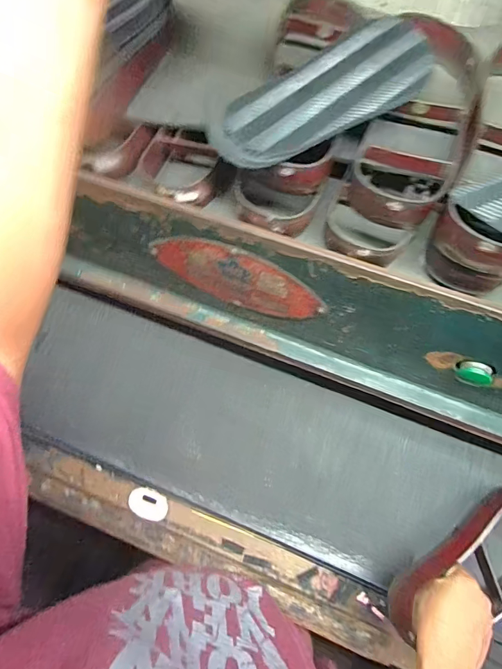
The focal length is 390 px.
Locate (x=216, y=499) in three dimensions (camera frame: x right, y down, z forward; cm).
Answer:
(-5.3, 24.9, 58.5)

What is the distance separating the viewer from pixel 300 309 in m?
0.500

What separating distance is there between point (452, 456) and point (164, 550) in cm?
46.2

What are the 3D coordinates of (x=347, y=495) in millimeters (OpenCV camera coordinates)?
(147, 245, 588)

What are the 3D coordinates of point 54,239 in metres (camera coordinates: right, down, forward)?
(-0.140, -0.068, 0.277)

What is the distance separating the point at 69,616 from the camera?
0.967ft

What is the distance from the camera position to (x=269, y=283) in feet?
1.567

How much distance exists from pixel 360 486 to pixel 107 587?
14.62 inches

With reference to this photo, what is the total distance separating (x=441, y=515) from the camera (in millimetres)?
572

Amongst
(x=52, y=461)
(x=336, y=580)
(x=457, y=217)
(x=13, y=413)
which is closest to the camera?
(x=13, y=413)

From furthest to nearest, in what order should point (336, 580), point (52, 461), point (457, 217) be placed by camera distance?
point (52, 461)
point (336, 580)
point (457, 217)

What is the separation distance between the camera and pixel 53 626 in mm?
271

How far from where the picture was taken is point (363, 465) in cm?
60.7

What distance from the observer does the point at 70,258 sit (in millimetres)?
602

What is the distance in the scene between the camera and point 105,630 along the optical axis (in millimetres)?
290

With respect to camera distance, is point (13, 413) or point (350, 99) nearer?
point (13, 413)

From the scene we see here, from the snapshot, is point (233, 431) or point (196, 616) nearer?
point (196, 616)

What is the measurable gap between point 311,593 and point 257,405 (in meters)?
0.288

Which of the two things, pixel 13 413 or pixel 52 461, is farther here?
pixel 52 461

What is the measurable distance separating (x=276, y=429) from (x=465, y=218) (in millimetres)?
417

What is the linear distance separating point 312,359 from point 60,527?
1.606 feet

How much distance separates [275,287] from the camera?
0.479 m

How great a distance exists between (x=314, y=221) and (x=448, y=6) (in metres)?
1.283
